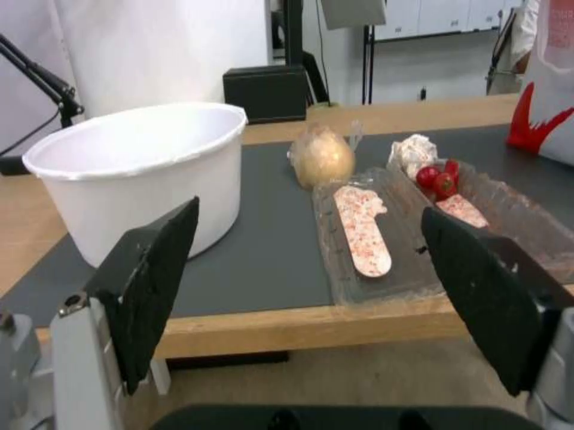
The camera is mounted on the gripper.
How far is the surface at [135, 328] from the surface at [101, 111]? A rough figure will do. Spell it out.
ninety-four centimetres
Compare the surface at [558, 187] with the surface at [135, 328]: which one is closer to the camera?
the surface at [135, 328]
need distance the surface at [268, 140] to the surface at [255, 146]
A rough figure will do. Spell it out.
four centimetres
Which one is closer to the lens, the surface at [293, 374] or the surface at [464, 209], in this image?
the surface at [464, 209]
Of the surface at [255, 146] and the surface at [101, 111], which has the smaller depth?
the surface at [255, 146]
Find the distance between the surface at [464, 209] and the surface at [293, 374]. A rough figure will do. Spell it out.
ninety-six centimetres
